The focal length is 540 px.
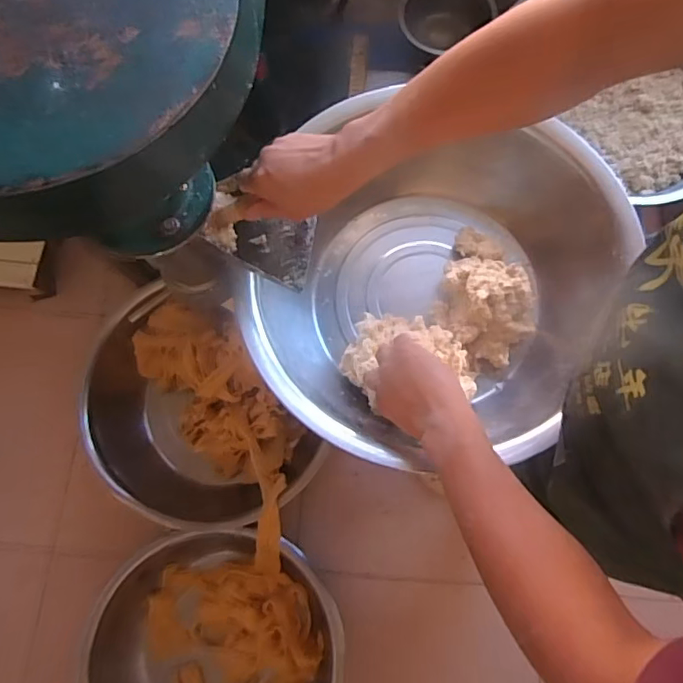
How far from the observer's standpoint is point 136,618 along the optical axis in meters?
1.272

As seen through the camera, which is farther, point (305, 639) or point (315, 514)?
point (315, 514)

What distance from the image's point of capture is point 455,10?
3.304ft

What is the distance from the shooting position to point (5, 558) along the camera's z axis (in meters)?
1.357

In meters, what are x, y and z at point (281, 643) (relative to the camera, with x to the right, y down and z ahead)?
(-0.136, 0.689, 1.269)

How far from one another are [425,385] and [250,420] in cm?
83.9

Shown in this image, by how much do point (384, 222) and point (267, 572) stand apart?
0.889 metres

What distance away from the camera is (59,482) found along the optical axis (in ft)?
5.180

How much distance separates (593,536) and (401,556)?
3.142 feet

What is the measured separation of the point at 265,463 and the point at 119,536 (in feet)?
1.463

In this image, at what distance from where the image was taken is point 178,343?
1.282 metres

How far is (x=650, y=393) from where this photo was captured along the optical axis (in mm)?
341

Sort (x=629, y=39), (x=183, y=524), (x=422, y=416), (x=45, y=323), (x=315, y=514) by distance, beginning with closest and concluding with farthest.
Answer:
(x=629, y=39) < (x=422, y=416) < (x=183, y=524) < (x=315, y=514) < (x=45, y=323)

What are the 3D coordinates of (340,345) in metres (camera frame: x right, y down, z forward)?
(0.000, 0.006, 0.750)

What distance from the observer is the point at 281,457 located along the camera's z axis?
4.318 ft

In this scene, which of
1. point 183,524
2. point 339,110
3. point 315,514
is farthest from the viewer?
point 315,514

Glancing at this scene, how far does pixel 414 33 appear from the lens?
1.043 meters

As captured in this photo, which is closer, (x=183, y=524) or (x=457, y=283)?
(x=457, y=283)

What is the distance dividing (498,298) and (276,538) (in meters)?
0.791

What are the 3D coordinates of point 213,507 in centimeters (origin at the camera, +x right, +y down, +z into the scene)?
(-28.1, 36.5, 121.5)

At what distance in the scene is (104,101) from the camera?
31.5 cm

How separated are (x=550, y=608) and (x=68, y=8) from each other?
0.483 meters

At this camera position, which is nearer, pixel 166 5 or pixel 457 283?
pixel 166 5
